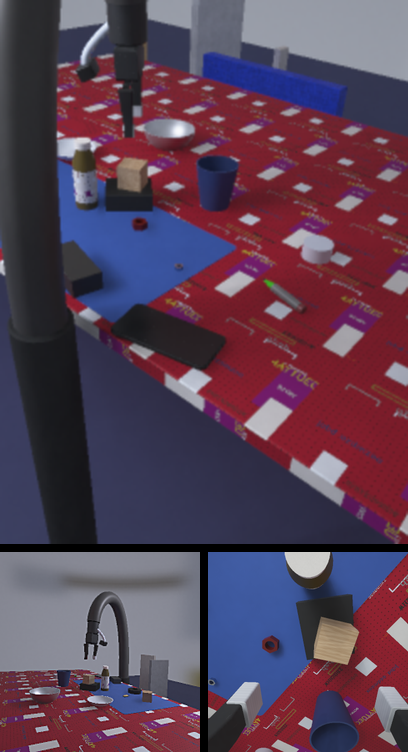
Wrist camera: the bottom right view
Which one's nearer, pixel <219, 676> or the box located at <324, 610>?
Answer:
The box located at <324, 610> is nearer.
What's the range from the camera to the cube located at <334, 641>?
Answer:
Around 17.2 centimetres.
I'm trying to tell which is farther from the camera, the bottle located at <309, 567> or the nut located at <268, 647>.
Answer:
The nut is further.
